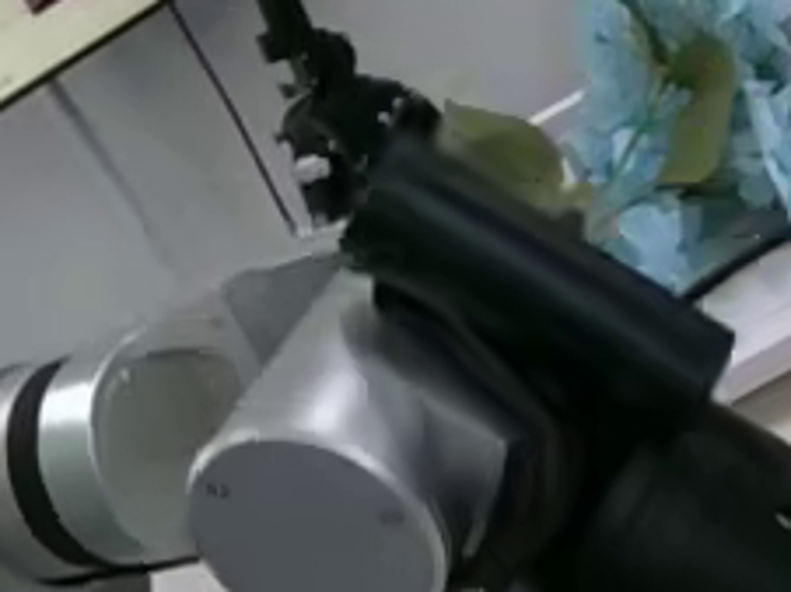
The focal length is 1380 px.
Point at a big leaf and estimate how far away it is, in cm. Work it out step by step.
Pixel: (701, 138)
Edges: (696, 185), (705, 35)
Apparent size = sqrt((705 - 696)^2 + (185 - 35)^2) = 150 px
True size: about 9.2 cm
Depth = focal length * true size / apparent size = 1380 * 9.2 / 150 = 84.6 cm
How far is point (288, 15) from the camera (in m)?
1.14
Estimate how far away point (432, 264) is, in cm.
31.7
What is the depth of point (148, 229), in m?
2.50
